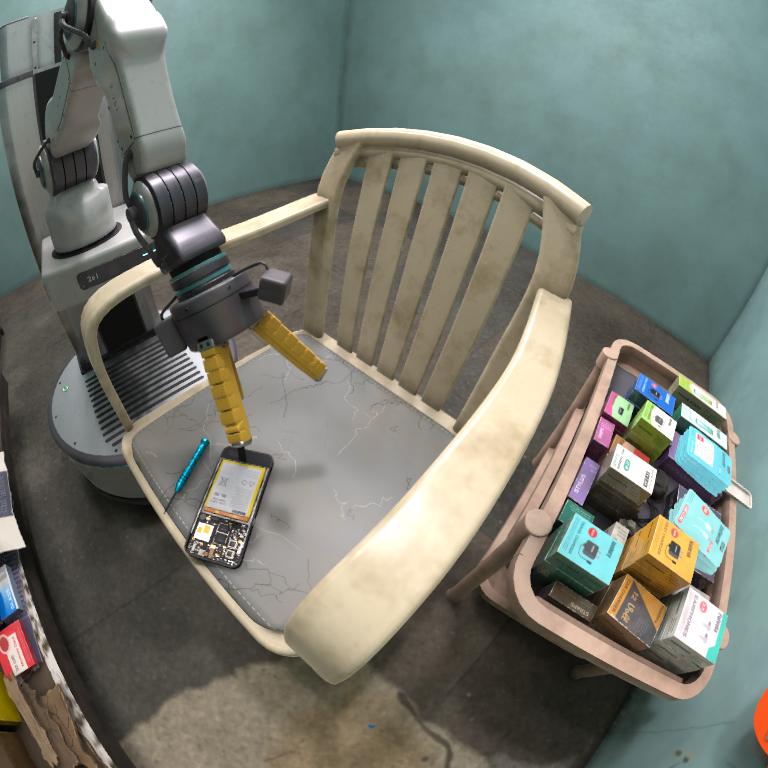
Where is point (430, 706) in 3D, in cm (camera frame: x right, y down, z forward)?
(9.7, 67.1, 55.8)

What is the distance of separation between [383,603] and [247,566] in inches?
10.18

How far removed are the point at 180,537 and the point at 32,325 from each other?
1.81 metres

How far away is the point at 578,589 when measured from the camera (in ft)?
1.20

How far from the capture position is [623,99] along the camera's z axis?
1.24 m

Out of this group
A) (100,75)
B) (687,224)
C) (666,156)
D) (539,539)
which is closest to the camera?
(100,75)

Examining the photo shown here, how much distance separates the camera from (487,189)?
1.355 ft

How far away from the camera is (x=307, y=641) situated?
190mm

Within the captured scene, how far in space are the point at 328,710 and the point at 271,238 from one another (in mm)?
2098

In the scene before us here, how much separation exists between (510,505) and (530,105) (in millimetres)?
2160

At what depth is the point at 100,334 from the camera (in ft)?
2.51

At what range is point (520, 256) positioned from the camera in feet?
6.83

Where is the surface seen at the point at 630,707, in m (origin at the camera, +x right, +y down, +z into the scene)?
(0.581, 0.763, 0.487)

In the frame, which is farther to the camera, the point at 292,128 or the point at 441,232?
the point at 292,128

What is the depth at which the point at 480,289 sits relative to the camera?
0.47 m

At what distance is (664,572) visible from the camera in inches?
12.70

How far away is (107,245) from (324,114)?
2866 mm

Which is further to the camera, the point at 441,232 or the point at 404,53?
the point at 404,53

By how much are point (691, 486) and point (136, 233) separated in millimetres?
920

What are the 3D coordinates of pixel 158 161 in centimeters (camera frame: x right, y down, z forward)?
(-20.0, -19.7, 24.3)

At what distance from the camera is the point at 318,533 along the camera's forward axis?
0.42m

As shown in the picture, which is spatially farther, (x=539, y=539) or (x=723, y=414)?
(x=723, y=414)

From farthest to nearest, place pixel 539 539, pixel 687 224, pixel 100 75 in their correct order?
1. pixel 687 224
2. pixel 539 539
3. pixel 100 75
